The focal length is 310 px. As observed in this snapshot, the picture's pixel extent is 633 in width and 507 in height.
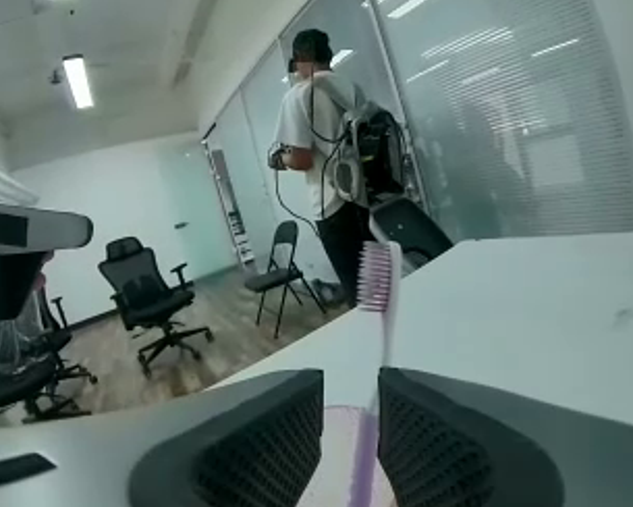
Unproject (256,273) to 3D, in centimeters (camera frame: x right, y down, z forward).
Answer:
(-90.1, 30.0, 471.2)

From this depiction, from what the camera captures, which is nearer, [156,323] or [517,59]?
[517,59]

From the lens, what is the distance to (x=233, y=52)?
3.114 meters

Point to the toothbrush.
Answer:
[362,474]

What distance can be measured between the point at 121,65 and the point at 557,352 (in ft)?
17.185

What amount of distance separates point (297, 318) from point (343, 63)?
6.518ft

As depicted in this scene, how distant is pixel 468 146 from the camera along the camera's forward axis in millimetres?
1428

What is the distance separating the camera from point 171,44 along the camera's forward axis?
11.588ft

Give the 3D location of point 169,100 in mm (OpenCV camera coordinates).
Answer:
(-2563, -2519, 4768)

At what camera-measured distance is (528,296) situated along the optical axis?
352 millimetres

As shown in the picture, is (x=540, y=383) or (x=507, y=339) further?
(x=507, y=339)

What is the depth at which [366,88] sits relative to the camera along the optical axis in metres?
1.833

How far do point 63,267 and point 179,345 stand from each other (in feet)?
10.187

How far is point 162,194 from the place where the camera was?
479.3 cm

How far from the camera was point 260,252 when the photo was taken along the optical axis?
14.389 feet

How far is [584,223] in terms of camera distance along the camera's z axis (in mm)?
1082

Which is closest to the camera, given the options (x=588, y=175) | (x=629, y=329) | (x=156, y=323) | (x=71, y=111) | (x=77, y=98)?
(x=629, y=329)

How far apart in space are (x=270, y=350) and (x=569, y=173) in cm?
205.1
